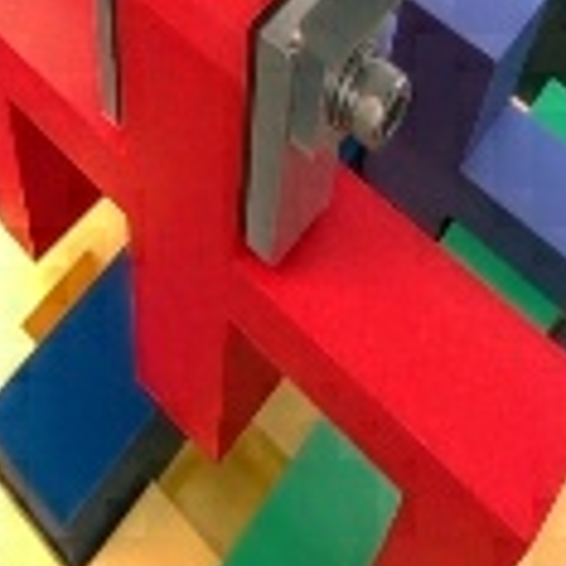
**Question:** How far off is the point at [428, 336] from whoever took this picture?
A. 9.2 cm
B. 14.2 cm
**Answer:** B

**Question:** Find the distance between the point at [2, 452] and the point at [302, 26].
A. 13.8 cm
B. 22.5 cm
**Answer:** A

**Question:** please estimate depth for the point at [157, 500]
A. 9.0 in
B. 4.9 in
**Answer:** A

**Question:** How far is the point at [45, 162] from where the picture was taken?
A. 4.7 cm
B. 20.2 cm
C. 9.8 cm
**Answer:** B

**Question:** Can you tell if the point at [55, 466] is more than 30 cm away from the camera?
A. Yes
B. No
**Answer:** B

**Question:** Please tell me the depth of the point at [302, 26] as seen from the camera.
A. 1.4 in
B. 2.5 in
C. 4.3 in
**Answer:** C

